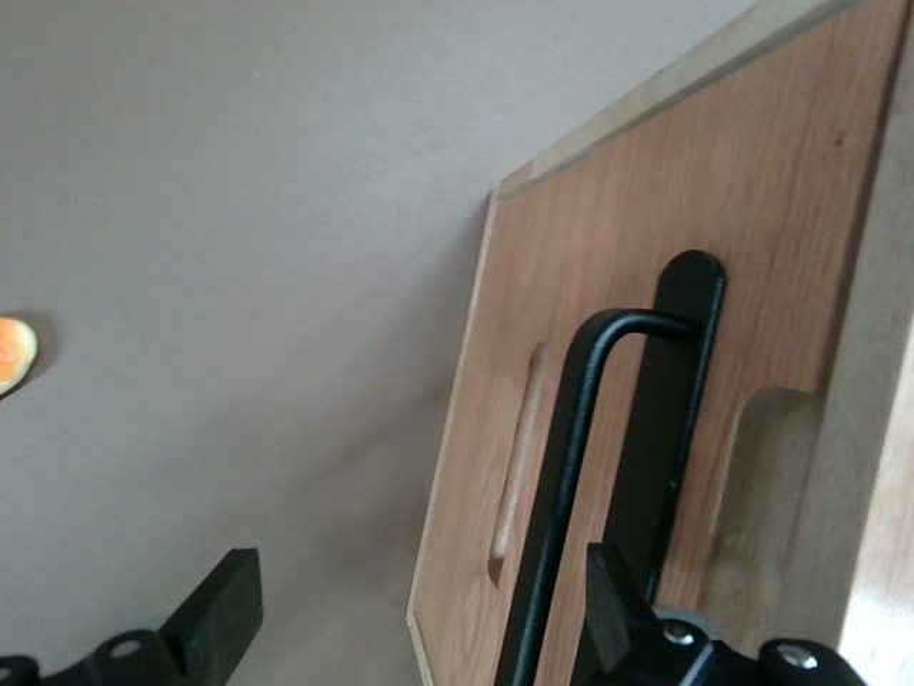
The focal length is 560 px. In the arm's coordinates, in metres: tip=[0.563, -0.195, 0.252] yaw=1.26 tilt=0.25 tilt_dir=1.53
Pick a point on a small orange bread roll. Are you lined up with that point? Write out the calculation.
Small orange bread roll: pixel (17, 336)
Where the gripper would land: (361, 393)
Offset right in the image ≈ -0.203 m
Offset up in the image ≈ 0.048 m
Image right, in the arm's axes = (cos(yaw), sin(yaw)) = (cos(1.26), sin(1.26)) = (0.306, 0.952)
Image up, in the arm's axes = (-sin(yaw), cos(yaw)) = (-0.952, 0.306)
Move = offset right * image right + offset up * image up = -0.203 * (0.306, 0.952) + 0.048 * (-0.952, 0.306) = (-0.108, -0.179) m
Goal = tip + move = (0.563, -0.195) + (-0.108, -0.179) = (0.455, -0.374) m
Length of the move = sqrt((-0.108)^2 + (-0.179)^2) = 0.209 m
Lined up (within 0.02 m)? 0.209 >= 0.02, so no
